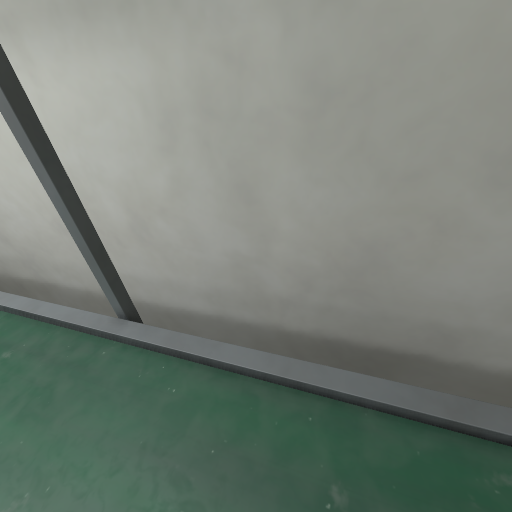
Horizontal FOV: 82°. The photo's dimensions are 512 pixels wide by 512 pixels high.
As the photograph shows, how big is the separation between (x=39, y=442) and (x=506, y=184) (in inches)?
37.95

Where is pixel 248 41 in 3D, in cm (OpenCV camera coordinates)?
(-1.6, -44.4, 61.3)

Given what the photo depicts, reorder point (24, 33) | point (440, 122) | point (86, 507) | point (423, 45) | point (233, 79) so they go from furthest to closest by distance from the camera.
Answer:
point (24, 33) → point (233, 79) → point (440, 122) → point (423, 45) → point (86, 507)

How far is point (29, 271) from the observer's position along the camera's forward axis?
158.3cm

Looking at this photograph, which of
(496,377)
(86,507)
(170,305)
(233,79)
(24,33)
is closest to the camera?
(86,507)

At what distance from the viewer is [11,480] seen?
1.396 ft

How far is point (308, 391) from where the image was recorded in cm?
47.8

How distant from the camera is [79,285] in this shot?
4.849 feet

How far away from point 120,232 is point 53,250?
496mm

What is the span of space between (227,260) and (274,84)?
0.550 metres

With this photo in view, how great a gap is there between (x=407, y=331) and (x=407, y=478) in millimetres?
614

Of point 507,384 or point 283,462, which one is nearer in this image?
point 283,462

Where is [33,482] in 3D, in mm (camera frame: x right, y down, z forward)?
(-315, 321, 419)

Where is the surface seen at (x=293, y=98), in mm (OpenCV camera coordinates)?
(82, -344, 645)

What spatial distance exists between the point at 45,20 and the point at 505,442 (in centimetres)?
124.1

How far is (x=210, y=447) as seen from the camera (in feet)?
1.397

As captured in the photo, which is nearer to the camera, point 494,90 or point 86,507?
point 86,507

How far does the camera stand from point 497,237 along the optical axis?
0.664 metres

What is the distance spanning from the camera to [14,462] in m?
0.445

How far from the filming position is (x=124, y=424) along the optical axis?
0.470 meters

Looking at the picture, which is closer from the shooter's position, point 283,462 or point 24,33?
point 283,462

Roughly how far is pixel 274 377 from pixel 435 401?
0.768ft

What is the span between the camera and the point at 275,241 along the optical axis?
0.889m
